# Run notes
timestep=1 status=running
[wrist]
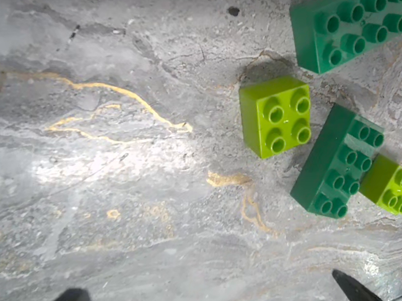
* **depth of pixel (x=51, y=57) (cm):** 13.7
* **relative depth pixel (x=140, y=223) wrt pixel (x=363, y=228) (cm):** -7.9
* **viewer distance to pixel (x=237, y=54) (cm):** 16.2
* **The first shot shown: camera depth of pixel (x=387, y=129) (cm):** 22.7
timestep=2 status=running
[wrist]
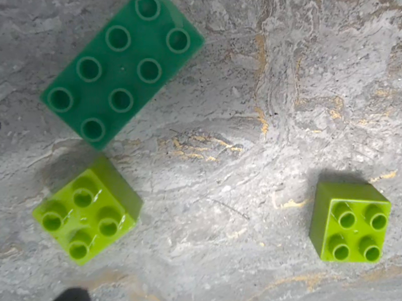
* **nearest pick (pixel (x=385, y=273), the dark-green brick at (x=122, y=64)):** dark-green brick at (x=122, y=64)
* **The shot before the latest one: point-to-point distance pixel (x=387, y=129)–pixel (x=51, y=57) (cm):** 21.1
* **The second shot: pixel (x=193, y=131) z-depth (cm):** 16.7
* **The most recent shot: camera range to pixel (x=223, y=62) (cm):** 15.7
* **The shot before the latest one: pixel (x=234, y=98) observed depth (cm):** 17.2
